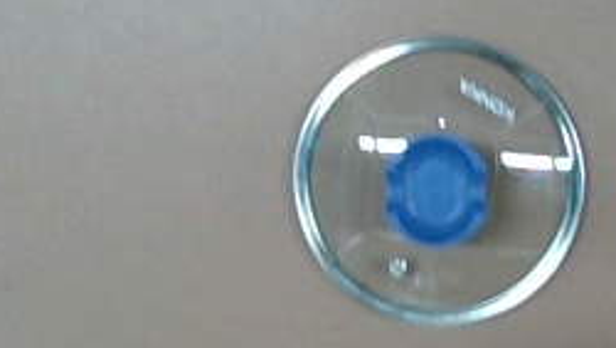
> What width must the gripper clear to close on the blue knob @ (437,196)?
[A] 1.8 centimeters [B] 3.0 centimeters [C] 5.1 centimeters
[C] 5.1 centimeters
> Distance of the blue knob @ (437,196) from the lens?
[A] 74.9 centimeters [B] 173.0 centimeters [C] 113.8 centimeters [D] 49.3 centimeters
[D] 49.3 centimeters
